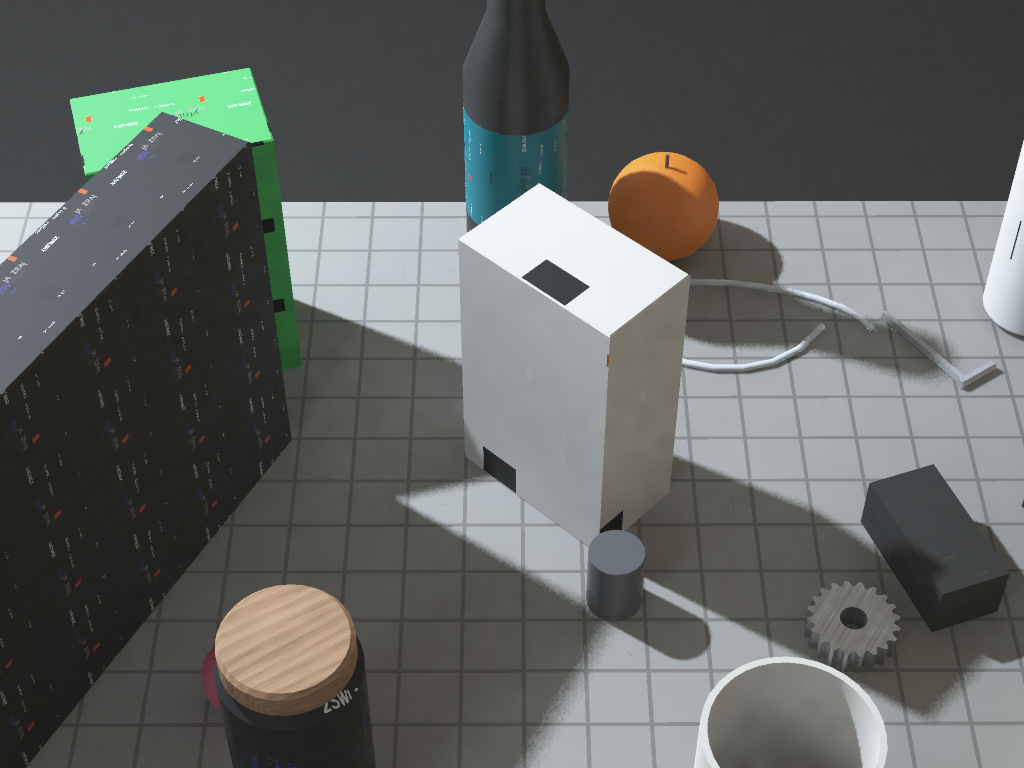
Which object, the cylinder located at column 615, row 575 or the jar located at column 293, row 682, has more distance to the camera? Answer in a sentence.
Between the cylinder located at column 615, row 575 and the jar located at column 293, row 682, the more distant from the lens is the cylinder.

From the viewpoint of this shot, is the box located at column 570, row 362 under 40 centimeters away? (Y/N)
N

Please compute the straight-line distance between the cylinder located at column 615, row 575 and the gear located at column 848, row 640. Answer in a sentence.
The vector from the cylinder located at column 615, row 575 to the gear located at column 848, row 640 has a length of 12.0 centimeters.

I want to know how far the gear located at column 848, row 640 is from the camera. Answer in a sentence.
The camera sees the gear located at column 848, row 640 at a depth of 88.8 centimeters.

